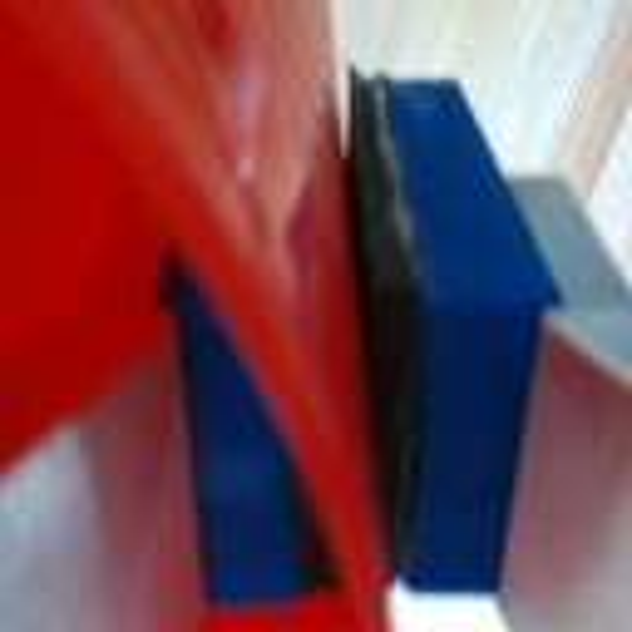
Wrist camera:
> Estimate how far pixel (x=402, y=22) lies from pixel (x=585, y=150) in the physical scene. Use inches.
4.8 inches
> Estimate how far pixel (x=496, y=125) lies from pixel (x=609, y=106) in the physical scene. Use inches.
2.6 inches
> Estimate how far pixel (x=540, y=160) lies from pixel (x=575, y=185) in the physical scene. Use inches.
1.0 inches
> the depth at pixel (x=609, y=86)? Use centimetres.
35.2 centimetres
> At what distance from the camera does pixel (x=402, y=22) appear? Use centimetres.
33.6 centimetres
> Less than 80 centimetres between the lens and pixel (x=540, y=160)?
yes
